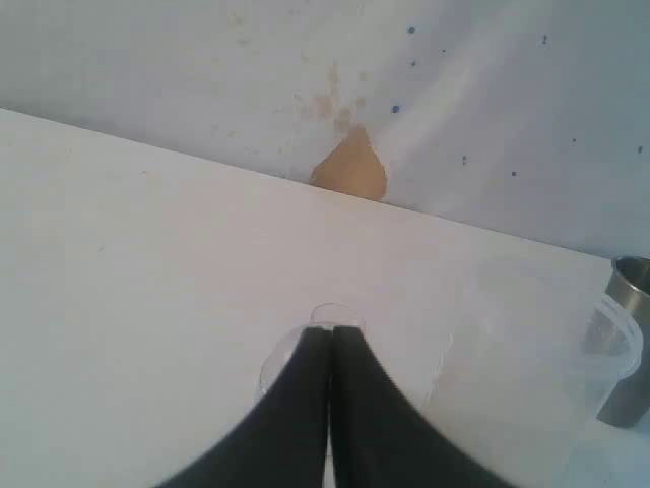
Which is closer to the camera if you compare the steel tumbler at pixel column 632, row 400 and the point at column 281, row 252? The steel tumbler at pixel column 632, row 400.
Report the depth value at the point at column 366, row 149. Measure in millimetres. About 687 millimetres.
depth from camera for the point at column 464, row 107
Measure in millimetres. About 642 millimetres.
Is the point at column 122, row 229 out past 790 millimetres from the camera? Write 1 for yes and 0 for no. 0
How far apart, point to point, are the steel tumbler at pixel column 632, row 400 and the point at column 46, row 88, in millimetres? About 771 millimetres.
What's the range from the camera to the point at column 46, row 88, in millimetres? About 706 millimetres.
